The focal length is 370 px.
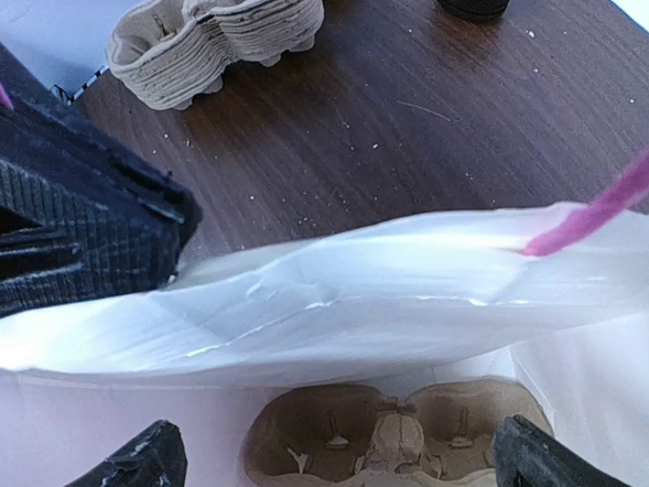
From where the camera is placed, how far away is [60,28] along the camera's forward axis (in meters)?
0.392

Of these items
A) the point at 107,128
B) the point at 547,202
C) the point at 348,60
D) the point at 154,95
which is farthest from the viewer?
the point at 107,128

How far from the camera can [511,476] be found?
0.262 ft

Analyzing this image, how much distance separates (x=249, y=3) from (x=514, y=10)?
30.5 centimetres

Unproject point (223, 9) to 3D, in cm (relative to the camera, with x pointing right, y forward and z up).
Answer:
(-8.9, 27.4, 20.3)

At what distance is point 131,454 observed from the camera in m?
0.071

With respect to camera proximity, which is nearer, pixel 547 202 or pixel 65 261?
pixel 65 261

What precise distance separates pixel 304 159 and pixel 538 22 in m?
0.323

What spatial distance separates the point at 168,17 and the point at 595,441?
587 mm

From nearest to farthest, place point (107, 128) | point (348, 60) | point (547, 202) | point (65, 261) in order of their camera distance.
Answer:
point (65, 261) < point (547, 202) < point (348, 60) < point (107, 128)

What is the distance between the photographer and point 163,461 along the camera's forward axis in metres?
0.082

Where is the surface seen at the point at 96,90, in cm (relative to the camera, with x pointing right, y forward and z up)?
(-32.9, 44.0, 21.9)

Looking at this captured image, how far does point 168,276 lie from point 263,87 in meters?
0.362

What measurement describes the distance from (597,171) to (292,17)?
32.5 centimetres

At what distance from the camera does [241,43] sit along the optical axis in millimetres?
312

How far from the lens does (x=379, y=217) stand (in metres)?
0.325

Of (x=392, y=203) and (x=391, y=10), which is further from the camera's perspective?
(x=391, y=10)

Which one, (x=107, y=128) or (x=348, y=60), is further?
(x=107, y=128)

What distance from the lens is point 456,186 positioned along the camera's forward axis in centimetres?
31.8

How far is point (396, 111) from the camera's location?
1.125ft

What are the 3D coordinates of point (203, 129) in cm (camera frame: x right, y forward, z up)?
(-13.2, 38.1, 12.4)

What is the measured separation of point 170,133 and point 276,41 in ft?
0.531

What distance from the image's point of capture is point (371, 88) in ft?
1.158
